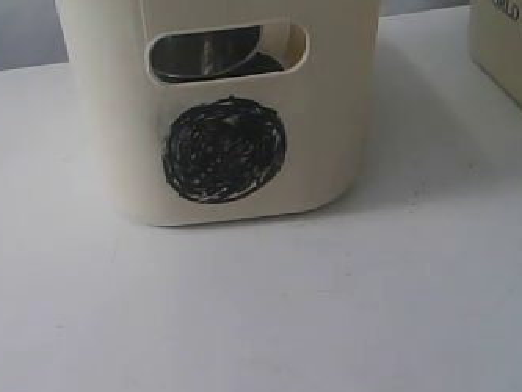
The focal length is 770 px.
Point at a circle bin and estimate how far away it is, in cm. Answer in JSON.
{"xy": [215, 91], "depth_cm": 38.6}
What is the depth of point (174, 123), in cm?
39.7
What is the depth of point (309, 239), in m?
0.432
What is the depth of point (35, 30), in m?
0.738
